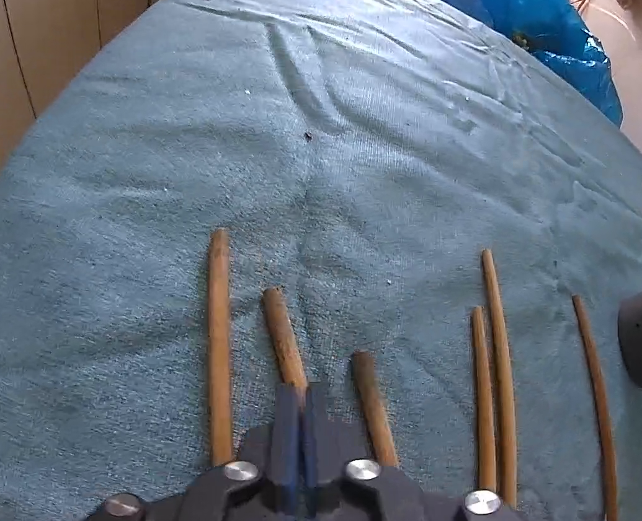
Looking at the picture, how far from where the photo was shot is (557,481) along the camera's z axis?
14.9 centimetres

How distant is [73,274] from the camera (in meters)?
0.12

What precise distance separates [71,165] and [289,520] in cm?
16.0

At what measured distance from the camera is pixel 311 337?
0.14 m

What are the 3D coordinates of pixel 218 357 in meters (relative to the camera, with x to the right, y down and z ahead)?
(-0.035, 0.033, 0.125)

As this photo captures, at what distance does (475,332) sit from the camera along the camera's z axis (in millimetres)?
167

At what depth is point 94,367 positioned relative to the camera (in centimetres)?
11.0

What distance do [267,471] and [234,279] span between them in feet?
0.27

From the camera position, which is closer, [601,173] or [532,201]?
[532,201]

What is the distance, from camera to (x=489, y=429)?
0.477ft

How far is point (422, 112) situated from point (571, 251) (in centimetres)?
14.1

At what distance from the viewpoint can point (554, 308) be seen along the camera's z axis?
19.7 centimetres

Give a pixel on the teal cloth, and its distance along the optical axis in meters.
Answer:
[154,178], 0.150 meters

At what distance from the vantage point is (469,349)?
164mm

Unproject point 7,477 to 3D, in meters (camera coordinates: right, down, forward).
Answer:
(-0.107, 0.071, 0.080)

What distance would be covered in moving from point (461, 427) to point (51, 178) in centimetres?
20.9

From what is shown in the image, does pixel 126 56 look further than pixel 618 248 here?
No

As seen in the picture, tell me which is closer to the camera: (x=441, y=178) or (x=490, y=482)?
(x=490, y=482)
